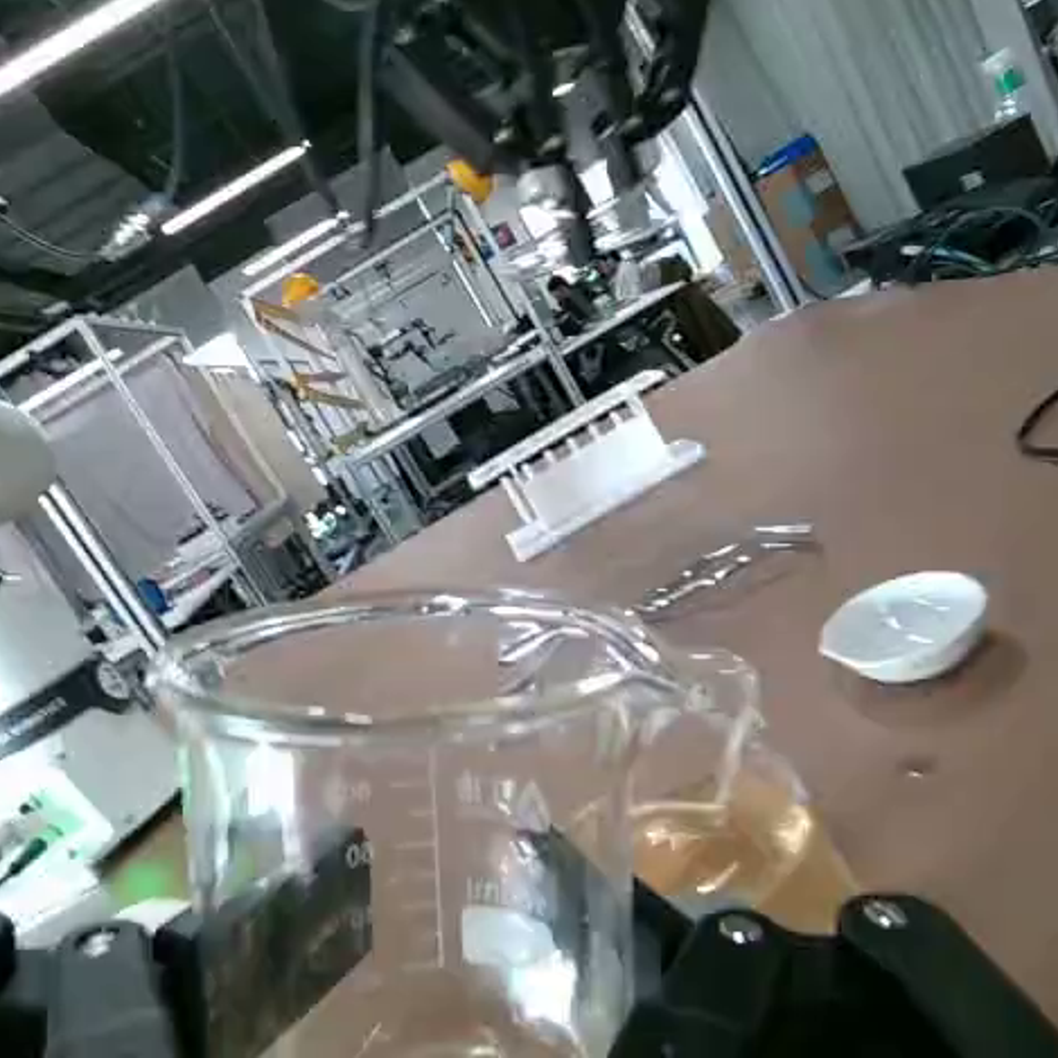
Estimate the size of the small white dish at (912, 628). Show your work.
Actual size ~ 6.5 cm
Edge pixels: (824, 628), (982, 628)
Size in pixels = 982 - 824 = 158 px
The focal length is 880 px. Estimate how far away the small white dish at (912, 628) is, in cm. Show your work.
Depth = focal length * actual size / size in pixels = 880 * 6.5 / 158 = 36.2 cm
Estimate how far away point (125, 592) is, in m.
1.37
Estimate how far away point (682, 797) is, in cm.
24.1
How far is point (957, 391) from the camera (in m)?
0.65
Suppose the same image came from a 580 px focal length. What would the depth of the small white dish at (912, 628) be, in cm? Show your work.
Depth = focal length * actual size / size in pixels = 580 * 6.5 / 158 = 23.9 cm
